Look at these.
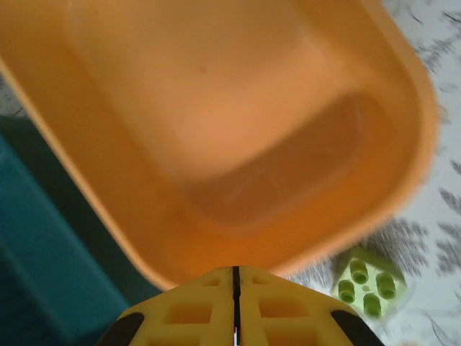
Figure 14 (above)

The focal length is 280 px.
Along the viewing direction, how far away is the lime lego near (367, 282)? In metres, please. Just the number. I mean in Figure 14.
0.168

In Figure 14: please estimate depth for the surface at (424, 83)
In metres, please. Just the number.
0.107

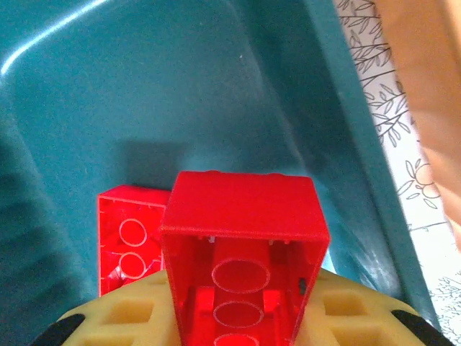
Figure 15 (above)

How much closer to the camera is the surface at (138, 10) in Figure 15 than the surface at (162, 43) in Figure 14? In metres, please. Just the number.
0.069

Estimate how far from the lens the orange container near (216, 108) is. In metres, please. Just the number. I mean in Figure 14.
0.192

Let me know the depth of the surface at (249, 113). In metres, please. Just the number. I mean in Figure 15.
0.127

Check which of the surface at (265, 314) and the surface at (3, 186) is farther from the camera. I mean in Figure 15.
surface at (3, 186)

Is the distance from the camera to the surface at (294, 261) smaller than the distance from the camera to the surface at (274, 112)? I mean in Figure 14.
yep

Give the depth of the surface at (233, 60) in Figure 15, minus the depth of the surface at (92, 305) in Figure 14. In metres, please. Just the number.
-0.129

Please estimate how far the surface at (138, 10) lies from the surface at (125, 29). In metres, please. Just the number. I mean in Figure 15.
0.010

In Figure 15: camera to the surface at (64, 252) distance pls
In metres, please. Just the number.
0.152

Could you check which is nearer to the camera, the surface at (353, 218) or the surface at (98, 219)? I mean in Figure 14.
surface at (353, 218)

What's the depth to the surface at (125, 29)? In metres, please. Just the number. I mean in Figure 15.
0.128

